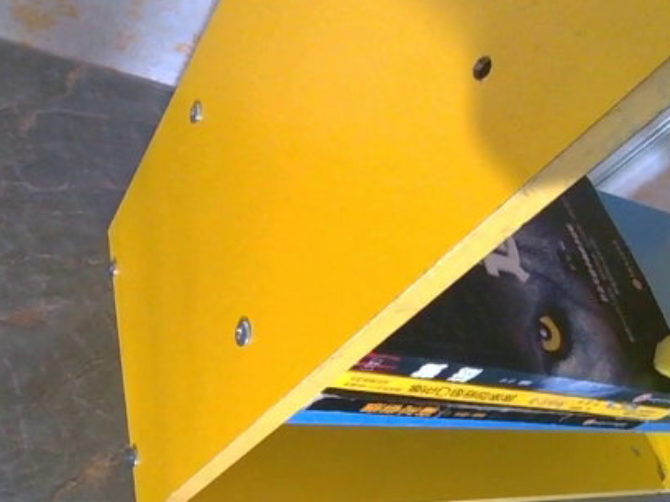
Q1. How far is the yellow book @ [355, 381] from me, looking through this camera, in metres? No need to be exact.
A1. Depth: 0.23 m.

